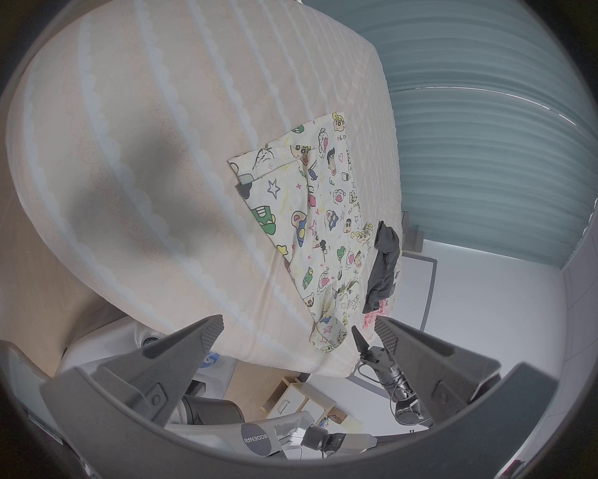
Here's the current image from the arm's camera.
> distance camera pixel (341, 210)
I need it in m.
0.401 m
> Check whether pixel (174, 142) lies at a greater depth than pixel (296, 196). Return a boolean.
false
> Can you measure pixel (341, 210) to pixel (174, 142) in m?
0.366 m
